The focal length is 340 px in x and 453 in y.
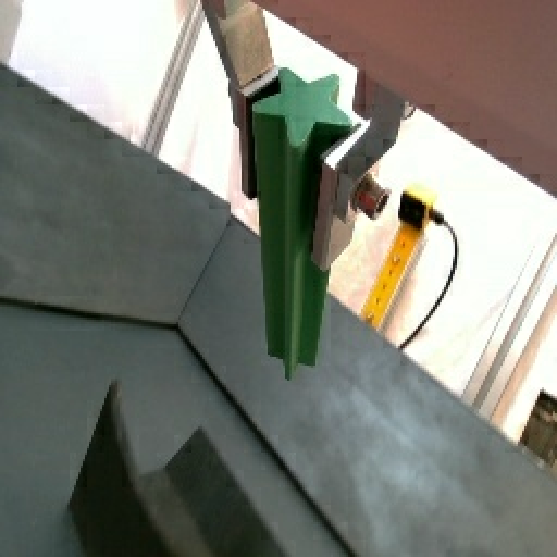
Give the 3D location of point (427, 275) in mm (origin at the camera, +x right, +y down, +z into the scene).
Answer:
(258, -7, 563)

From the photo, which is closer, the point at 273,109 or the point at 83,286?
the point at 273,109

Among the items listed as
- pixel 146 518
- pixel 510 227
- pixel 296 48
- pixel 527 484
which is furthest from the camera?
pixel 296 48

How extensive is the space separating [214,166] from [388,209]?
46.8 centimetres

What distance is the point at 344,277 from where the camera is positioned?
629mm

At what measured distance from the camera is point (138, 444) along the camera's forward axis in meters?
0.305

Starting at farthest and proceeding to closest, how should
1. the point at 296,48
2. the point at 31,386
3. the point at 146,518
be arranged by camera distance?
the point at 296,48, the point at 31,386, the point at 146,518

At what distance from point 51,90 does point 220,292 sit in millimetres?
676

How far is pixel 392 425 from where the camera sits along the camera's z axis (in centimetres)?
40.9

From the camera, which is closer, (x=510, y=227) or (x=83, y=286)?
(x=83, y=286)

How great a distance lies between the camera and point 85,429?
0.286 meters

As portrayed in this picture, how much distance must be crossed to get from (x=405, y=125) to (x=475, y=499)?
0.450 m

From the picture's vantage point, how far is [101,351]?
385 mm

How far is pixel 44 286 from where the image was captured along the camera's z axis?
0.380 meters

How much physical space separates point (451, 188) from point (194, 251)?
43.1 cm

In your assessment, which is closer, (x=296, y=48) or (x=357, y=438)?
(x=357, y=438)

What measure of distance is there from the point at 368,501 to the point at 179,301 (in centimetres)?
34.1

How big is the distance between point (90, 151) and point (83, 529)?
366 mm

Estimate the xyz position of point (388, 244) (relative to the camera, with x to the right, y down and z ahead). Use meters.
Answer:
(0.205, -0.048, 0.599)

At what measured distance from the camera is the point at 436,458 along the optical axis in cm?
38.4

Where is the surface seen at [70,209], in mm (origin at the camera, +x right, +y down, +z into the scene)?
(-249, -66, 418)

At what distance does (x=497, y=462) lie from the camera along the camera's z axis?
0.377m

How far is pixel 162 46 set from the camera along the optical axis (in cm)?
99.8
